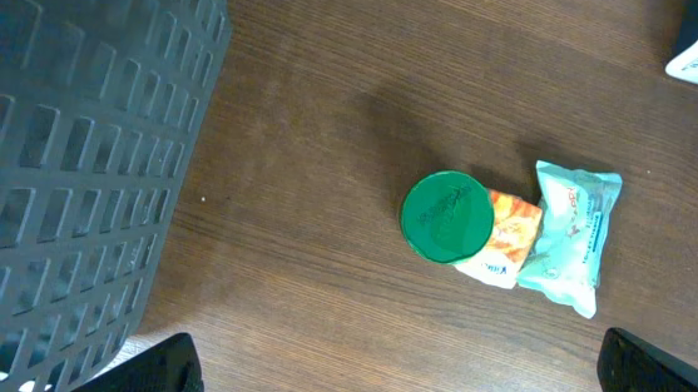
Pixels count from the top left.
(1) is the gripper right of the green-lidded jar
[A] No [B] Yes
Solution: [A] No
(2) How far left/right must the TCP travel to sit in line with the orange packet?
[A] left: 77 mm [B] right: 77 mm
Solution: [B] right: 77 mm
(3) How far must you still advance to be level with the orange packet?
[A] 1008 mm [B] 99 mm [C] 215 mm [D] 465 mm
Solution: [C] 215 mm
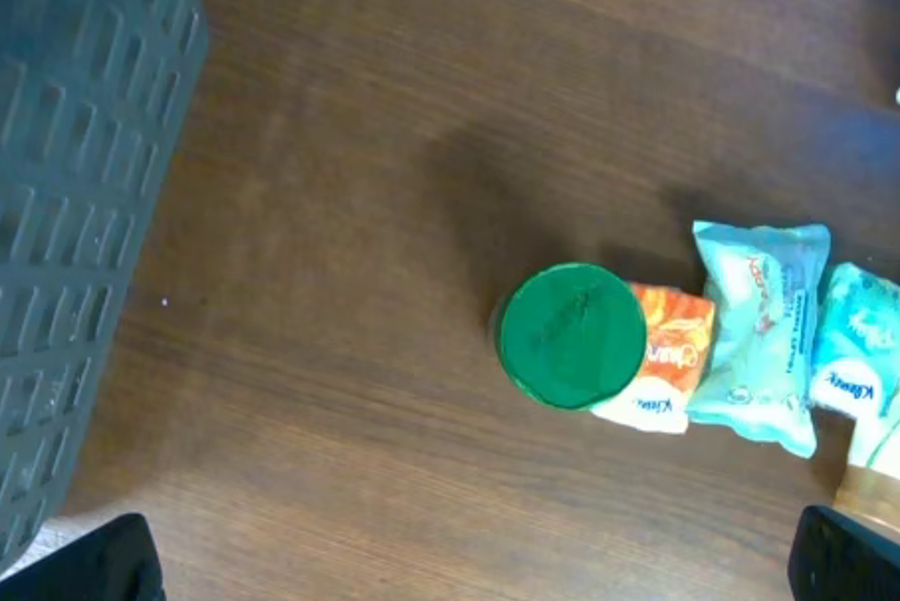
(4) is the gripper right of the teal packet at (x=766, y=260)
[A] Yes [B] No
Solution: [B] No
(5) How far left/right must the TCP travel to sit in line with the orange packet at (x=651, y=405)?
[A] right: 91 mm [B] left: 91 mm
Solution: [A] right: 91 mm
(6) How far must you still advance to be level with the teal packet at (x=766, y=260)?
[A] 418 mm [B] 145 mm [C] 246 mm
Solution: [C] 246 mm
